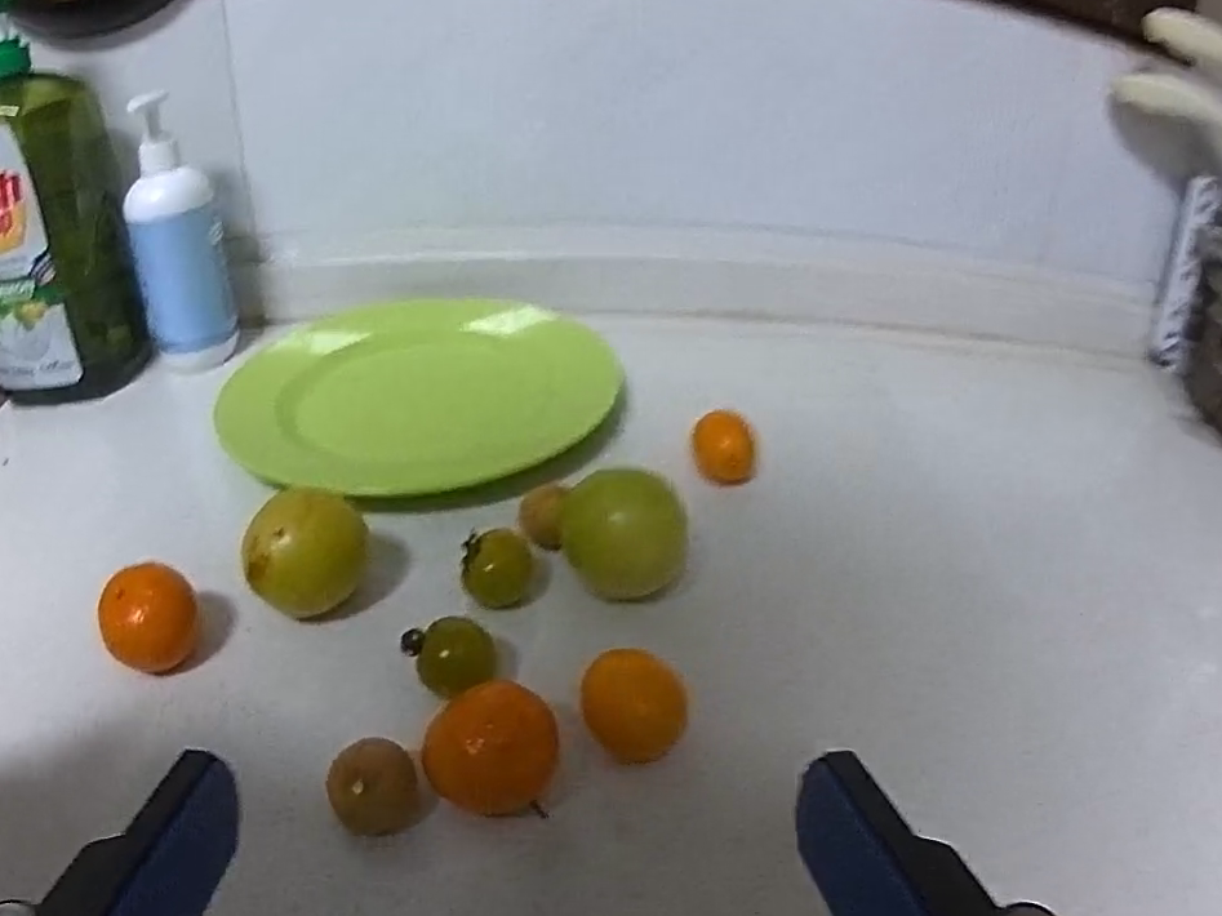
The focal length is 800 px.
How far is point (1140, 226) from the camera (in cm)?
44.6
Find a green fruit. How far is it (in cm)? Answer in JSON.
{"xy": [621, 534], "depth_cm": 28.2}
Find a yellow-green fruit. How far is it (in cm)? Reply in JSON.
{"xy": [306, 551], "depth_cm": 27.7}
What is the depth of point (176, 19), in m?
0.42
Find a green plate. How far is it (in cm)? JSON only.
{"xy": [414, 394], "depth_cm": 43.9}
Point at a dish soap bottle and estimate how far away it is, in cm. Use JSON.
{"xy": [40, 240], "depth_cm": 39.8}
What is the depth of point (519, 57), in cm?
43.9
